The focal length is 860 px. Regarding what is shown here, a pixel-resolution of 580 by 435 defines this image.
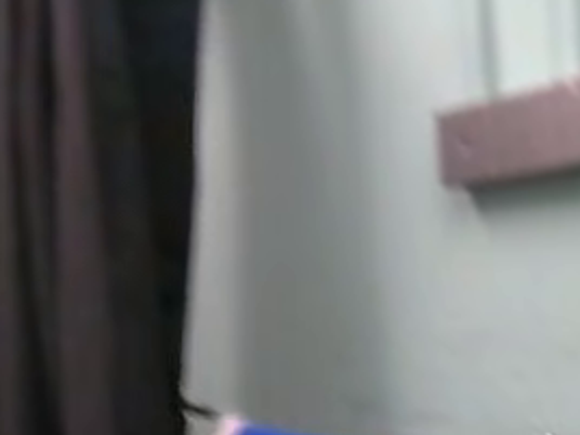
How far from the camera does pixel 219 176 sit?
1510 mm

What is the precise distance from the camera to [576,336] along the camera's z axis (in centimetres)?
87.5

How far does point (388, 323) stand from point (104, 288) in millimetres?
369

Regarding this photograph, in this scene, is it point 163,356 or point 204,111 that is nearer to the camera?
point 163,356

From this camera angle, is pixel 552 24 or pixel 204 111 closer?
pixel 552 24

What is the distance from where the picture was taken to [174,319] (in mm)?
1320

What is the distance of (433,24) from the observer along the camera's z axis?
106.2 centimetres

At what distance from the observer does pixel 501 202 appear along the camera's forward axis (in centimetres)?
96.6

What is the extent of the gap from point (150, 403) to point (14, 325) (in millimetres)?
218

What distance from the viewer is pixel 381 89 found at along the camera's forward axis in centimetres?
114.3

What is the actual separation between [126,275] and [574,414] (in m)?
0.56

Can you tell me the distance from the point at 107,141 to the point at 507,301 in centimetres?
53.3

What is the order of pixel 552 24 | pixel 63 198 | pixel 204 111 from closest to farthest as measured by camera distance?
pixel 552 24 < pixel 63 198 < pixel 204 111

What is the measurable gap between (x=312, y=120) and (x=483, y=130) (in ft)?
1.26

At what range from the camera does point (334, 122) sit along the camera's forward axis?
4.038ft

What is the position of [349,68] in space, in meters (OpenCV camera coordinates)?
(0.085, -0.207, 1.202)

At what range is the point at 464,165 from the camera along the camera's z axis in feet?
3.18

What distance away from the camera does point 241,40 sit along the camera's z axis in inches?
56.88

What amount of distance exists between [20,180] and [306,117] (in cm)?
41.4

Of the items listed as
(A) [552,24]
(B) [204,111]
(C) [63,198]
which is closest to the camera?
(A) [552,24]

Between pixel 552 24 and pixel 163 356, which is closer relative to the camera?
pixel 552 24

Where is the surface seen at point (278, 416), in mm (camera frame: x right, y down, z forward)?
(-18, 319, 1351)

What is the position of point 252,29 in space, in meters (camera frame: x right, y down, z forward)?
(-0.059, -0.305, 1.419)
